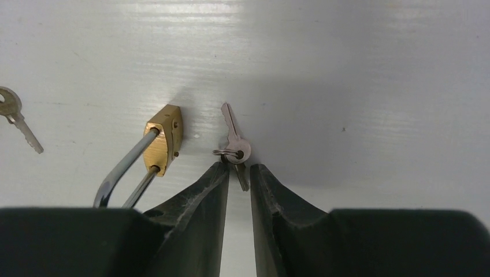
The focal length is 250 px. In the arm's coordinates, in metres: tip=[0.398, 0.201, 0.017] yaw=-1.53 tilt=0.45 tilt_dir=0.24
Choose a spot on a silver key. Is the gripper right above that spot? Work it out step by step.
Silver key: pixel (13, 108)
Spot straight below the gripper: (238, 167)
Offset right in the picture ≈ -0.135 m
Offset up in the picture ≈ 0.033 m
Picture right, in the arm's axes = (cos(yaw), sin(yaw)) = (cos(-1.53), sin(-1.53)) = (0.041, -0.999)
Picture up, in the arm's axes = (-sin(yaw), cos(yaw)) = (0.999, 0.041)
Move = offset right × picture right + offset up × picture up = -0.135 × (0.041, -0.999) + 0.033 × (0.999, 0.041) = (0.027, 0.136) m
New position = tip + move = (0.398, 0.201) + (0.027, 0.136) = (0.425, 0.337) m
Distance to move = √(0.027² + 0.136²) = 0.139 m
Lined up (within 0.02 m)? 0.139 ≥ 0.02, so no
